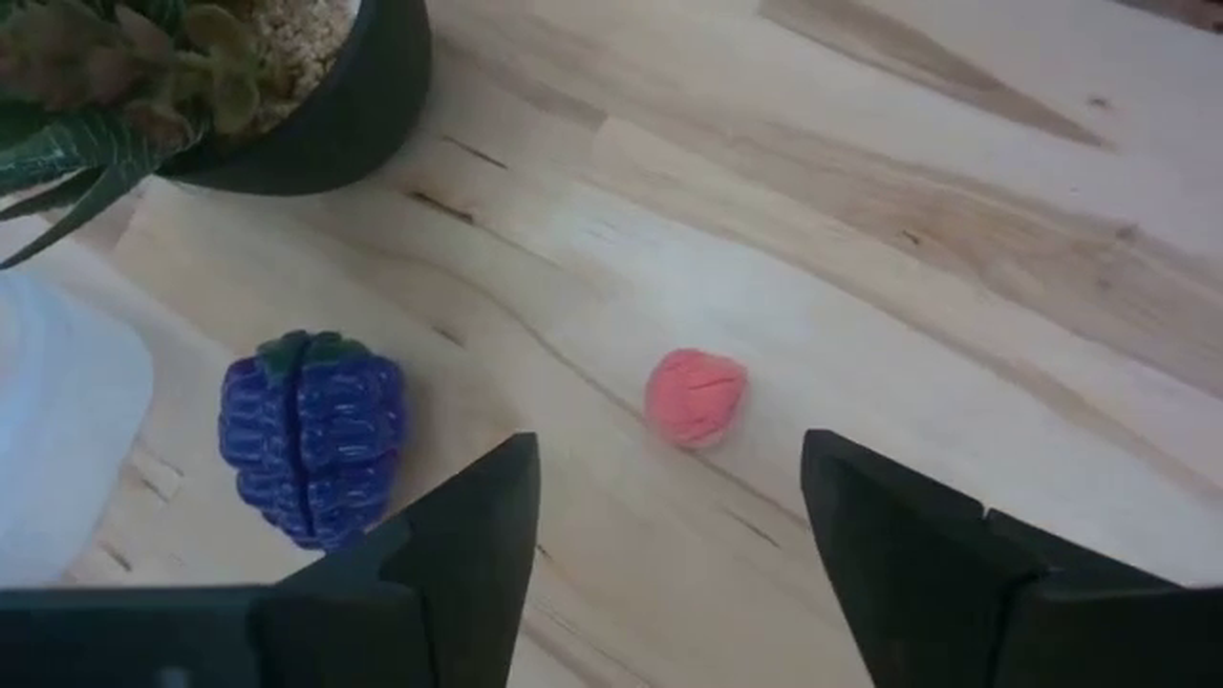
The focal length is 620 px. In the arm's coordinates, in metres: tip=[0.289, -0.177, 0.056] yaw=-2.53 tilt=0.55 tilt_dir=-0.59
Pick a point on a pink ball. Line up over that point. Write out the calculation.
Pink ball: pixel (698, 381)
Going straight down, the gripper lands at: (703, 449)
Offset right in the image ~ -0.001 m
Offset up in the image ~ 0.018 m
Image right, in the arm's axes = (cos(yaw), sin(yaw)) = (cos(-2.53), sin(-2.53)) = (-0.819, -0.574)
Image up, in the arm's axes = (-sin(yaw), cos(yaw)) = (0.574, -0.819)
Move = offset right * image right + offset up * image up = -0.001 * (-0.819, -0.574) + 0.018 * (0.574, -0.819) = (0.011, -0.014) m
Goal = tip + move = (0.289, -0.177) + (0.011, -0.014) = (0.300, -0.191) m
Length of the move = sqrt(0.011**2 + (-0.014)**2) = 0.018 m
Already lined up (within 0.02 m)? 0.018 < 0.02, so yes
